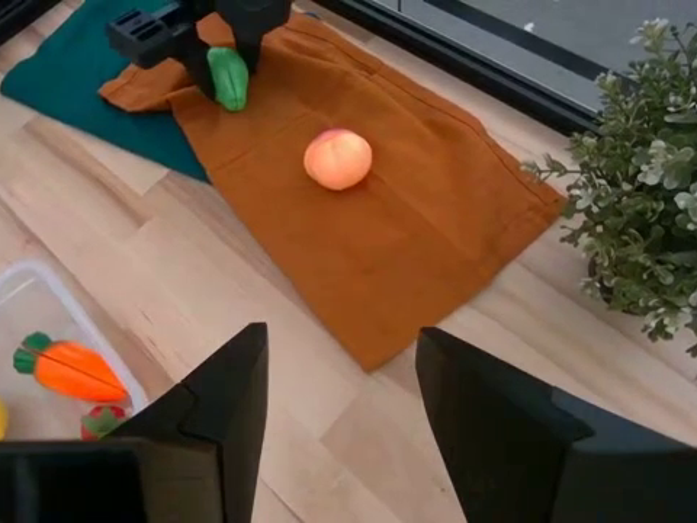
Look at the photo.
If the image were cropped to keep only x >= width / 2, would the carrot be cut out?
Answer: Yes
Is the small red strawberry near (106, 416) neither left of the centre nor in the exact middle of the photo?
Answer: No
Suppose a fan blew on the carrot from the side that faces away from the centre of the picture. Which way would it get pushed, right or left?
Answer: Right
